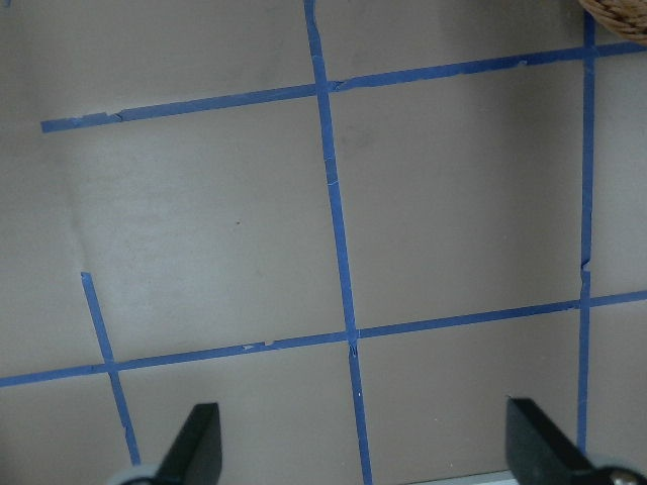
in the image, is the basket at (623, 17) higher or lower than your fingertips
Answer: higher
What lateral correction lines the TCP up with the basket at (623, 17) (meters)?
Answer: 0.201 to the right
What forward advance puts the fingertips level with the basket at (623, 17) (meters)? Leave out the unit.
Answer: 0.199
